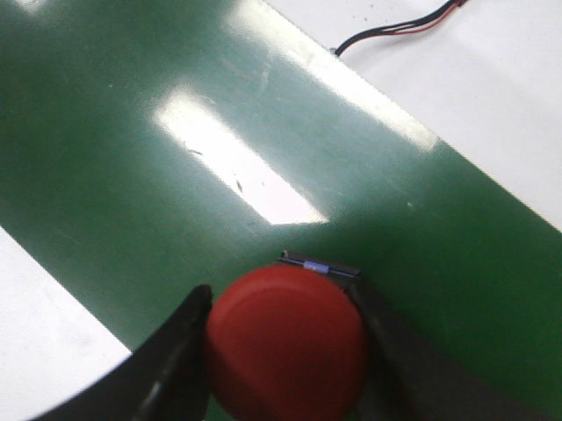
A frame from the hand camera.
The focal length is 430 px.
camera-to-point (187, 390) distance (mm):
82
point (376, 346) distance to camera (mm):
85
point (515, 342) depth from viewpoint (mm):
164
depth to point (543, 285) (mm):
164
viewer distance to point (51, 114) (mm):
192
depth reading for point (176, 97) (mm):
186
